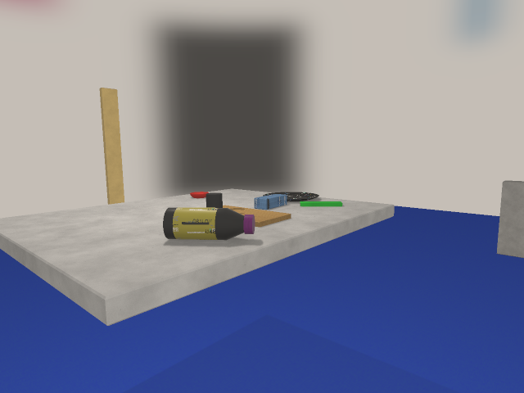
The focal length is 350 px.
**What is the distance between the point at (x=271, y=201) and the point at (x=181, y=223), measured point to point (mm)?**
~327 mm

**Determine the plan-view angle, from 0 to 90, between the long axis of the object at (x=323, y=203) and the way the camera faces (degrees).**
~85°

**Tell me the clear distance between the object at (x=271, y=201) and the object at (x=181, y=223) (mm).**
~244 mm

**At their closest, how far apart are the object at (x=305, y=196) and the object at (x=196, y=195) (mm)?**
~164 mm

